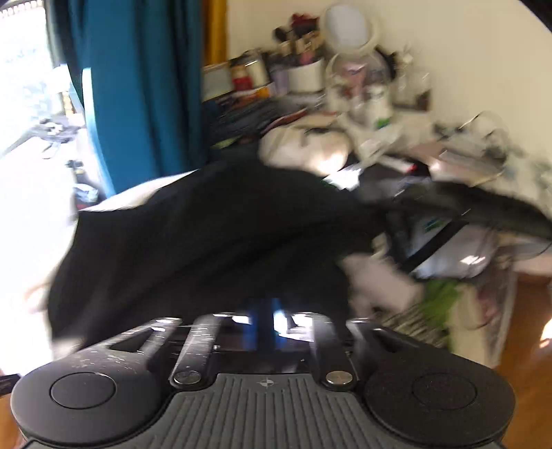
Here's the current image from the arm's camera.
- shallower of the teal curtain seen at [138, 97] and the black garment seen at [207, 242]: black garment
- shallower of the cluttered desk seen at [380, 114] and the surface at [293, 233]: surface at [293, 233]
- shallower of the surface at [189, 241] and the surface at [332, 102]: surface at [189, 241]
